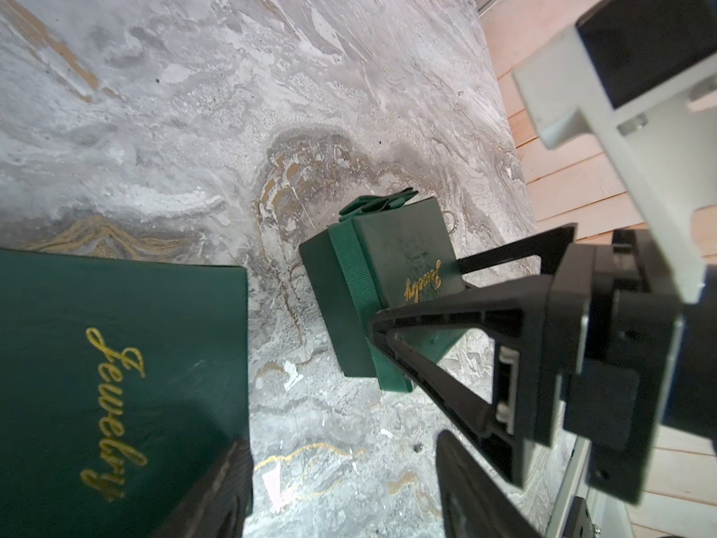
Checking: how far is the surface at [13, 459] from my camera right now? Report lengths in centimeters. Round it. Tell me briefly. Roughly 7 cm.
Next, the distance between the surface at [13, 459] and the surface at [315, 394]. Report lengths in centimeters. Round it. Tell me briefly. Best guess: 12 cm.
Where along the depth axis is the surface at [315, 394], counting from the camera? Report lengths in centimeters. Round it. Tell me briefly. Looks like 17 cm.
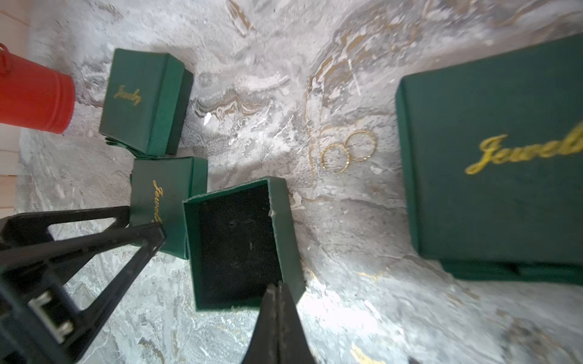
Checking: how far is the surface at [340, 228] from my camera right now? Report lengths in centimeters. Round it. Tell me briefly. Roughly 15 cm.
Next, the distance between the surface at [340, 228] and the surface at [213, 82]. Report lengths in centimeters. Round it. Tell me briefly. Best guess: 17 cm.
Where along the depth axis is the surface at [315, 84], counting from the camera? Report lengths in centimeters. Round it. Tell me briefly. Looks like 16 cm.
